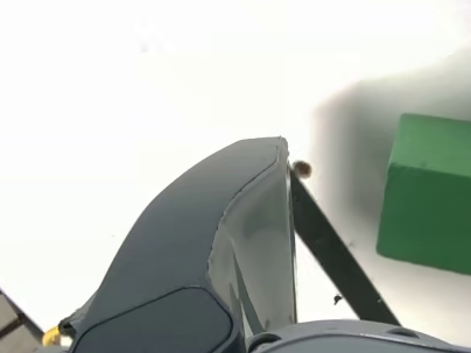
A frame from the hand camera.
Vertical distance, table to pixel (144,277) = 123 millimeters.
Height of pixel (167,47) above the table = 0 millimeters.
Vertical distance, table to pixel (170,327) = 131 millimeters.
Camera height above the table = 167 millimeters.
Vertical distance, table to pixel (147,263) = 120 millimeters.
